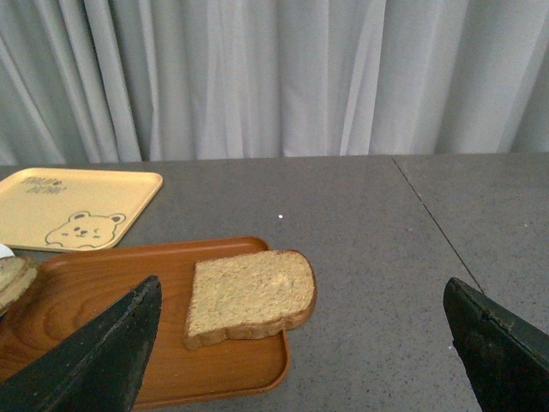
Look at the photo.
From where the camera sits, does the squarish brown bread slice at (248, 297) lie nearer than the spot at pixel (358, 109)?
Yes.
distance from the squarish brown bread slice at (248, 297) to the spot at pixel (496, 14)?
629 millimetres.
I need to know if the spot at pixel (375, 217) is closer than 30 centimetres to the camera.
No.
